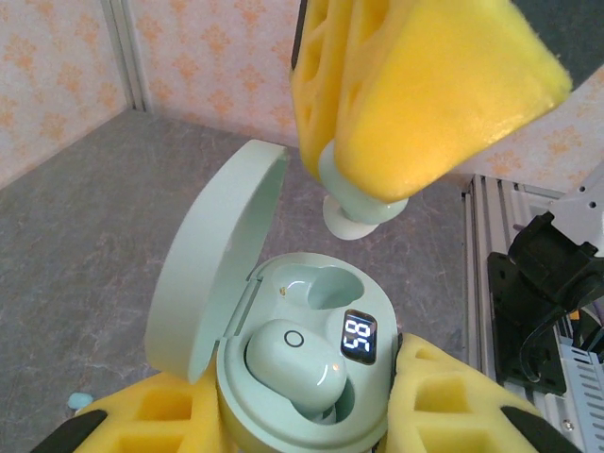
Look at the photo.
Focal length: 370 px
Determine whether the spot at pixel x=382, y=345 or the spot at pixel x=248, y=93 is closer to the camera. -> the spot at pixel x=382, y=345
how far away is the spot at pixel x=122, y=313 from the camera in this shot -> 0.432 m
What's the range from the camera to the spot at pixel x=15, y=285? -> 0.448 m
